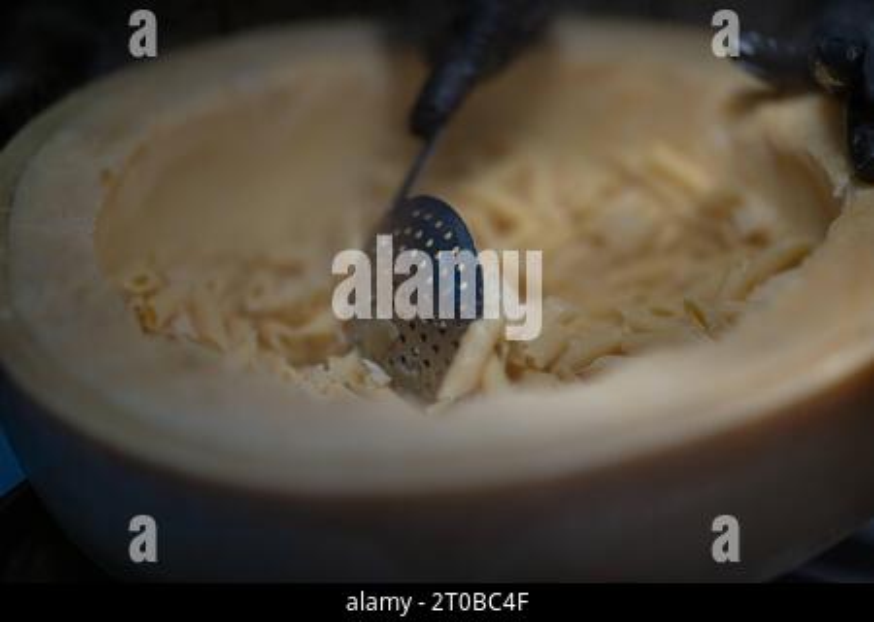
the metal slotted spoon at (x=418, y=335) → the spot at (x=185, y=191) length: 16.8 centimeters
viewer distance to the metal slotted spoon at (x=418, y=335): 91.6 centimeters
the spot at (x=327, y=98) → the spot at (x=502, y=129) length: 10.7 centimeters
